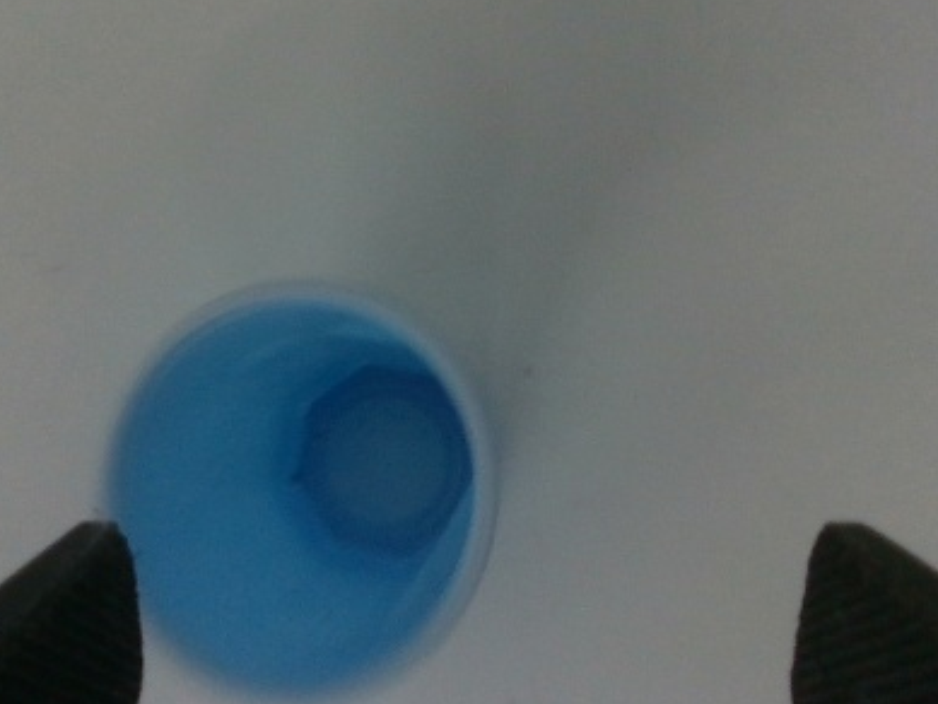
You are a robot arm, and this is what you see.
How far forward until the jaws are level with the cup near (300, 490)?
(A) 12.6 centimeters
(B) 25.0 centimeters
A
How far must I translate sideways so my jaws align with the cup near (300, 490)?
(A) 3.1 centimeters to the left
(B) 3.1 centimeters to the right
A
